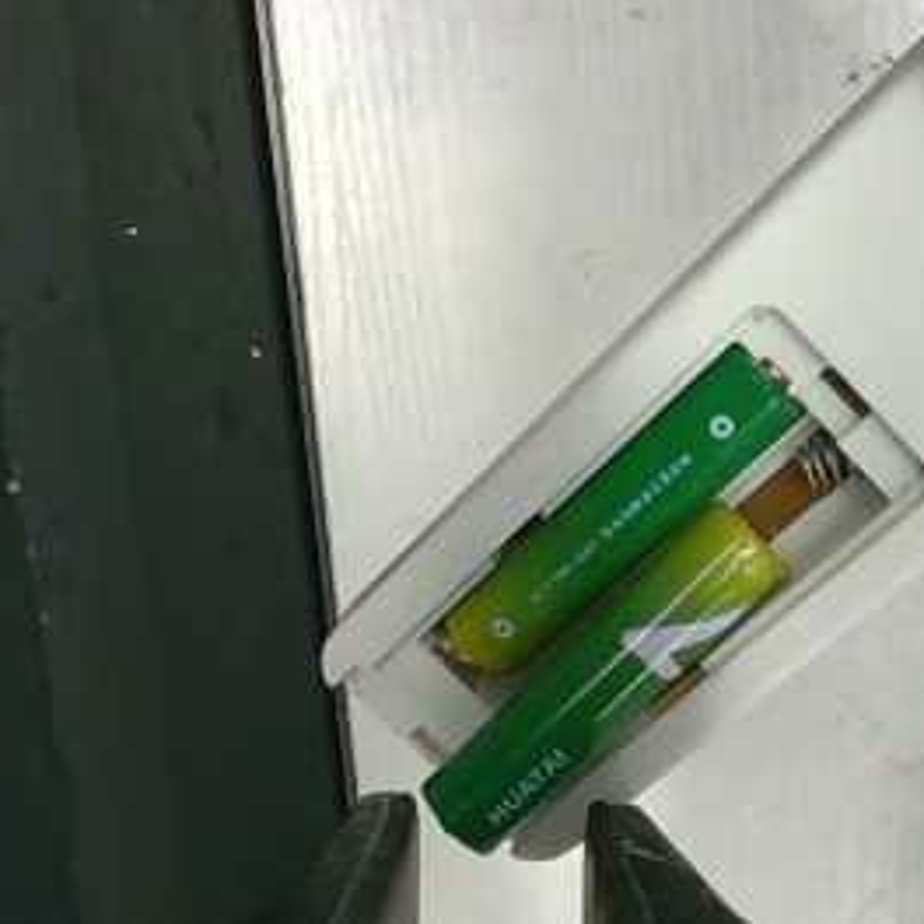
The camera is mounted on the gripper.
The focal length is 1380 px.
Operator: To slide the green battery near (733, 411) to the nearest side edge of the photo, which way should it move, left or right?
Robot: Right
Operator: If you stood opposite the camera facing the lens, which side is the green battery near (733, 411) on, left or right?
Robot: Left
